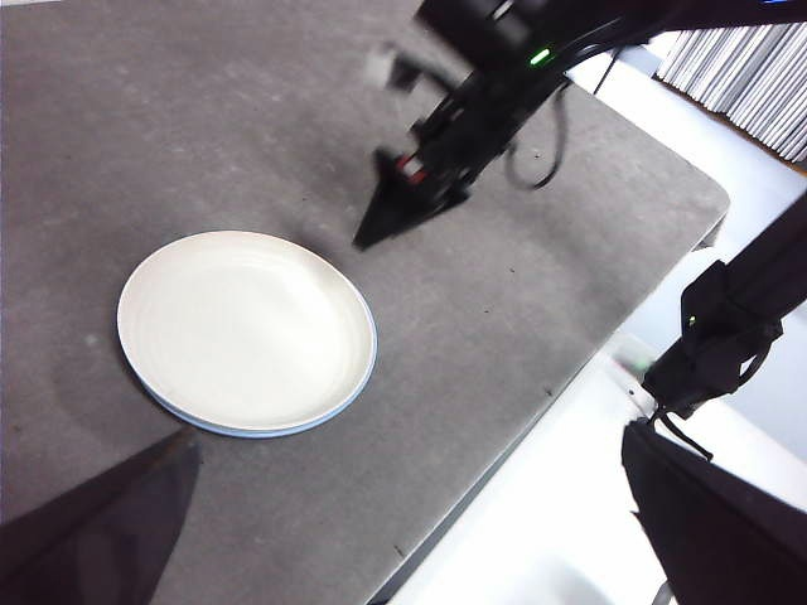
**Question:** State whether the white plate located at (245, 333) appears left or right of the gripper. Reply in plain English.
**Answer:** Relative to the gripper, the white plate located at (245, 333) is on the left.

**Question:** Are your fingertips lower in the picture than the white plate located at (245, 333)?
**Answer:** Yep.

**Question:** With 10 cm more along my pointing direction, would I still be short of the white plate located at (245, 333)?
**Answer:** yep

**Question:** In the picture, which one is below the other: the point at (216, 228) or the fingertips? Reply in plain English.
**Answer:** In the picture, the fingertips are below the point at (216, 228).

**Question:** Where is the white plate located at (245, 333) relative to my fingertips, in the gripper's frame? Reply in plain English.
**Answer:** In the end effector's own frame, reaching the white plate located at (245, 333) takes a move of 14.4 cm left, 12.4 cm down and 34.4 cm forward.

